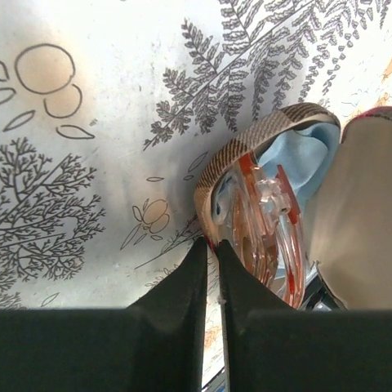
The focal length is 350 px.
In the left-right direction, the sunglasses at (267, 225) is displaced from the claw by 2.0 cm to the right.
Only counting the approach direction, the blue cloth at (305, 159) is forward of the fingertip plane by 2.1 cm.
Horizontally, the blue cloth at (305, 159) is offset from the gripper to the right.
